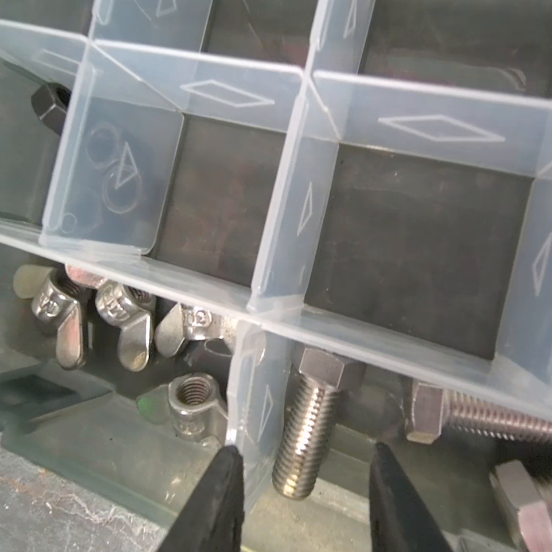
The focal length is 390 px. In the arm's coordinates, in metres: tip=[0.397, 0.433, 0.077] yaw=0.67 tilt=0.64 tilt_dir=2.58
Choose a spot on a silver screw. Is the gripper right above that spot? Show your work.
Silver screw: pixel (309, 418)
Where the gripper would land: (330, 426)
Gap right in the image ≈ -0.007 m
Gap up in the image ≈ 0.003 m
Image right, in the arm's axes = (cos(yaw), sin(yaw)) = (cos(0.67), sin(0.67)) = (0.784, 0.621)
Image up, in the arm's axes = (-sin(yaw), cos(yaw)) = (-0.621, 0.784)
Move = gap right × image right + gap up × image up = -0.007 × (0.784, 0.621) + 0.003 × (-0.621, 0.784) = (-0.007, -0.002) m
New position = tip + move = (0.397, 0.433) + (-0.007, -0.002) = (0.390, 0.431) m
Length of the move = √((-0.007)² + (-0.002)²) = 0.007 m
Lined up (within 0.02 m)? 0.007 < 0.02, so yes
